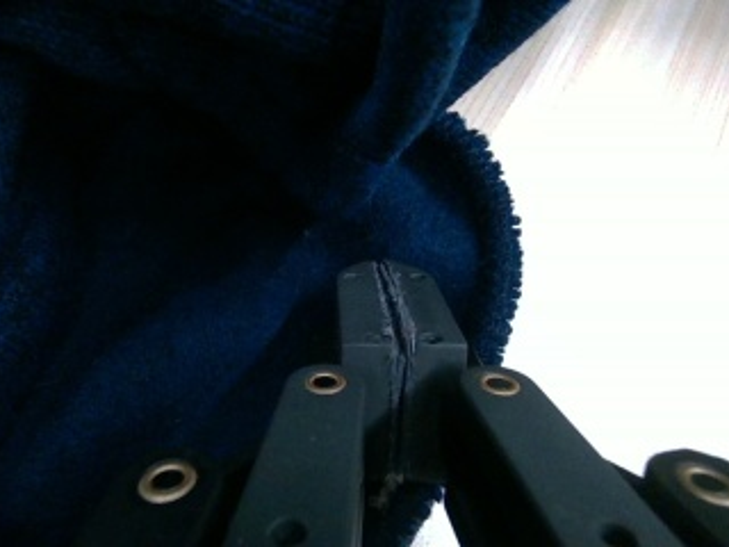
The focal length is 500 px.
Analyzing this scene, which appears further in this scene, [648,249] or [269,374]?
[648,249]

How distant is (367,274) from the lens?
9.6cm

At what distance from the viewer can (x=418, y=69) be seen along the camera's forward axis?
7.4cm

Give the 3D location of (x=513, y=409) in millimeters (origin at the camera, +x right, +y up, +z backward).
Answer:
(19, -17, -64)

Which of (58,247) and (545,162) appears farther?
(545,162)

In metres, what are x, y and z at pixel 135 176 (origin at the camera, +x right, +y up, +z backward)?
(-0.049, 0.021, -0.103)

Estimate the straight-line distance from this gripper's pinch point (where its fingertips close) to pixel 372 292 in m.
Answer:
0.024

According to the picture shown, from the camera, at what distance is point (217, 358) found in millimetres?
91

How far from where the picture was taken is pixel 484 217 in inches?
4.40

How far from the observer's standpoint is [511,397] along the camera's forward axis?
2.63 inches

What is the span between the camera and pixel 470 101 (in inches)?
5.94

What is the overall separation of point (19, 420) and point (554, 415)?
0.286ft

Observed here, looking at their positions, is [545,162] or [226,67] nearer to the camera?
[226,67]

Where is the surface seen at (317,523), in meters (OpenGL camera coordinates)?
(-0.005, -0.024, -0.047)

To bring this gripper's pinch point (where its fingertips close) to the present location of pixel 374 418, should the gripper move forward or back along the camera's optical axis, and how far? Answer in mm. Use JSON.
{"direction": "back", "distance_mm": 38}

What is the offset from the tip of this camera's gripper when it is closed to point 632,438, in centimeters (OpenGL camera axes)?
(6.0, -3.2, -0.6)

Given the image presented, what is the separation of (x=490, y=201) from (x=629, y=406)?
0.061 metres

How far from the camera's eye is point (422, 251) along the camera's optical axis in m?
0.107

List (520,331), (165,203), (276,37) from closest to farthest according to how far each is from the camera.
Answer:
(276,37) → (165,203) → (520,331)

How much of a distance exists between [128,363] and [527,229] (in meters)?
0.104

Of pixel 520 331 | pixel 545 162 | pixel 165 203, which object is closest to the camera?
pixel 165 203

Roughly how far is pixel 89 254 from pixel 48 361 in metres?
0.022

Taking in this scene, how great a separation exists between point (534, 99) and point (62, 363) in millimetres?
147

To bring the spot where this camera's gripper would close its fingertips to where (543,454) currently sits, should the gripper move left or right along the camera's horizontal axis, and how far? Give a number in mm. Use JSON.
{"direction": "right", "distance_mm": 17}

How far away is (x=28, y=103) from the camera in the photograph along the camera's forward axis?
92mm

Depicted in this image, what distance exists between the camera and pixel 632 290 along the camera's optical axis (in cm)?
13.6

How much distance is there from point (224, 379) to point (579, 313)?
91 millimetres
